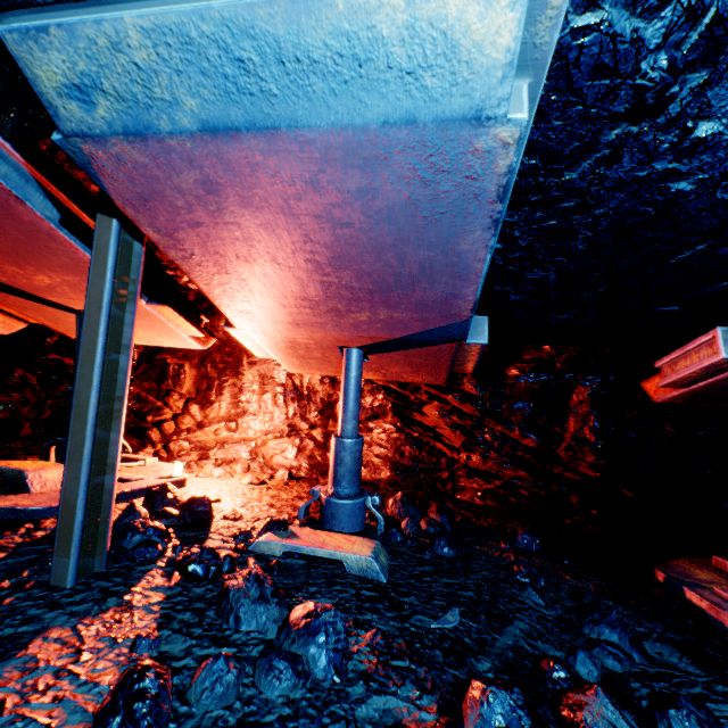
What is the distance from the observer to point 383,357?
2955 millimetres

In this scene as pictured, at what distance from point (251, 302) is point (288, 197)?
100cm

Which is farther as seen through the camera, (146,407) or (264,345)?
(146,407)

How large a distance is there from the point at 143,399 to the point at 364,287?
17.0 ft

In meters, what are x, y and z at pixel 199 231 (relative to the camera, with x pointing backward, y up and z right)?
(-1.75, 0.64, -0.79)

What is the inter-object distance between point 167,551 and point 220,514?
0.75 metres

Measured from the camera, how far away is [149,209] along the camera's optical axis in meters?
1.65

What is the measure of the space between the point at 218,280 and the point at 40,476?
2156 mm

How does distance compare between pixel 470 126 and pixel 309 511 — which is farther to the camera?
pixel 309 511

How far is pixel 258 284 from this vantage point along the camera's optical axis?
83.8 inches

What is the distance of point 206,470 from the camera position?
465 cm

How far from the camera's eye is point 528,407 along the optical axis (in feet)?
15.5

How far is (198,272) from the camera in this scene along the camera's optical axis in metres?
2.09

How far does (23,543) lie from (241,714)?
69.1 inches

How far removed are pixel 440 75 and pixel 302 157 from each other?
1.69ft

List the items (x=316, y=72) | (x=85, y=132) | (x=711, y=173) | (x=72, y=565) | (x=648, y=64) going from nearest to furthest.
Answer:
(x=316, y=72) < (x=648, y=64) < (x=85, y=132) < (x=711, y=173) < (x=72, y=565)

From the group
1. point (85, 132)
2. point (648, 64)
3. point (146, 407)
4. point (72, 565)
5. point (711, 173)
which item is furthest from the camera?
point (146, 407)

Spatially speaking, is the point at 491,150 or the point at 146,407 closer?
the point at 491,150

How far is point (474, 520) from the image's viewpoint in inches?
139

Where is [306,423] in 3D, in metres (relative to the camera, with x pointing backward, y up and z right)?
(-5.31, -0.87, -0.84)

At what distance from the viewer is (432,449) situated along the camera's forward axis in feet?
16.6

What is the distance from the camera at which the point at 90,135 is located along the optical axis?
1325mm

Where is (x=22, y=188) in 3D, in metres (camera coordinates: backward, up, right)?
(-2.01, 0.97, -1.89)
